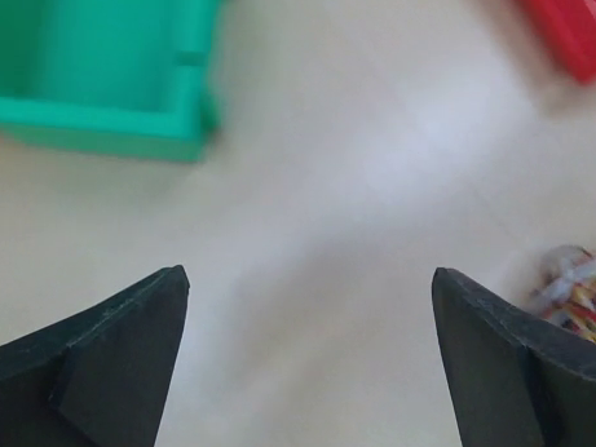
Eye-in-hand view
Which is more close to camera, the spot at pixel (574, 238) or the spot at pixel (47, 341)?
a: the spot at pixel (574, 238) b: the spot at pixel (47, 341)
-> b
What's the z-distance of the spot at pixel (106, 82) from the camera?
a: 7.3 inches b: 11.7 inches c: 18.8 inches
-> b
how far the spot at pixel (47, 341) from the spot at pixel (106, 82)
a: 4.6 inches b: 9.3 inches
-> b
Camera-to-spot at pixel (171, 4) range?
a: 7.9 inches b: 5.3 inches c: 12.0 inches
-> c
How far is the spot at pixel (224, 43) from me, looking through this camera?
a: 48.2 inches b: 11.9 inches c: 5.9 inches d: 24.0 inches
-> b
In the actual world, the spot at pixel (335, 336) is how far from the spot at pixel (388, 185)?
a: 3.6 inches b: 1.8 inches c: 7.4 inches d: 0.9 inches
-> a
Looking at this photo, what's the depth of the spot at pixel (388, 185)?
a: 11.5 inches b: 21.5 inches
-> a
